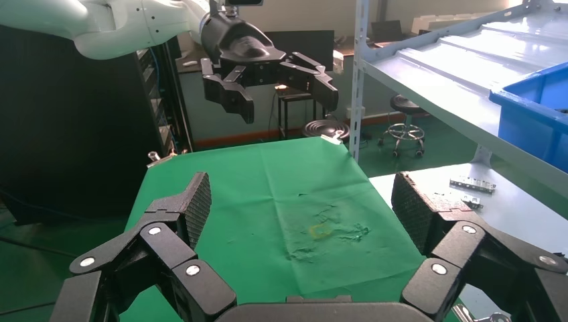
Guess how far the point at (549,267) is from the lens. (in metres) 0.08 metres, roughly.
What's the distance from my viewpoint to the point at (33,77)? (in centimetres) 148 centimetres or so.
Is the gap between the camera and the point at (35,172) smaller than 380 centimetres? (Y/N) Y
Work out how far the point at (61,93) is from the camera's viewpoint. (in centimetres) Its depth is about 154 centimetres.
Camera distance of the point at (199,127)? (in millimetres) Around 2678 millimetres.
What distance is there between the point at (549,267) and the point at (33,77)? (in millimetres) approx 2013 millimetres
